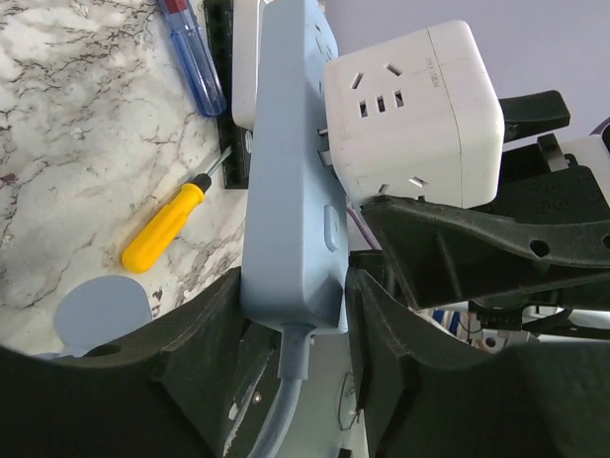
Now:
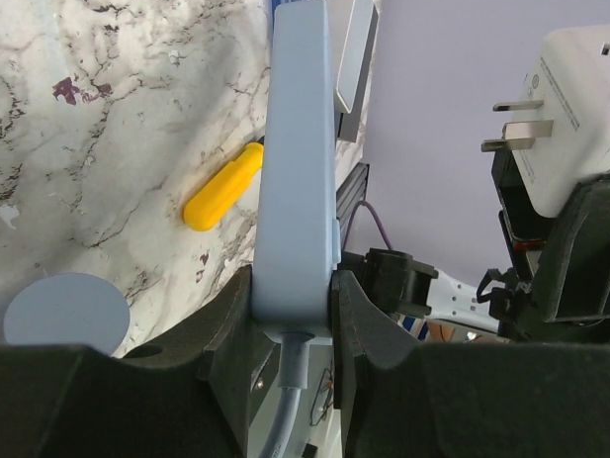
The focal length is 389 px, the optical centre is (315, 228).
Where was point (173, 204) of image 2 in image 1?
[109, 255]
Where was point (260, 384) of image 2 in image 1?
[258, 398]
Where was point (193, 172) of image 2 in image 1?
[125, 223]
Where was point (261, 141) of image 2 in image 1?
[198, 178]
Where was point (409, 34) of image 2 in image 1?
[360, 38]
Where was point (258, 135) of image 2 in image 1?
[194, 174]
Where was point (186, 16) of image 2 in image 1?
[82, 97]
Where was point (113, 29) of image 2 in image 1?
[5, 129]
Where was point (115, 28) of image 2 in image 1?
[7, 127]
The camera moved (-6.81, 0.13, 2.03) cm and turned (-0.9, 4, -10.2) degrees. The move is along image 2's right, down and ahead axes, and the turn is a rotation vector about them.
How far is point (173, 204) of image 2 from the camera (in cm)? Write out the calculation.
In image 1: (109, 255)
Lens distortion: small
Without the rotation = (109, 255) rotated by (0.9, -4, 10.2) degrees = (72, 209)
Shift in x = 72 − 173 = -101 px
Pixels from centre = 72 − 315 = -243 px
Depth = (focal length × move right − pixels from centre × move ahead) / shift = (389 × (-6.81) − (-243) × 2.03) / (-101) = (-2649.09 − (-493.29)) / (-101) = -2155.8 / (-101) = 21.3 cm
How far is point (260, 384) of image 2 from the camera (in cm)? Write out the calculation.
In image 1: (258, 398)
Lens distortion: small
Without the rotation = (258, 398) rotated by (0.9, -4, 10.2) degrees = (201, 378)
Shift in x = 201 − 260 = -59 px
Pixels from centre = 201 − 315 = -114 px
Depth = (focal length × move right − pixels from centre × move ahead) / shift = (389 × (-6.81) − (-114) × 2.03) / (-59) = (-2649.09 − (-231.42)) / (-59) = -2417.67 / (-59) = 41.0 cm
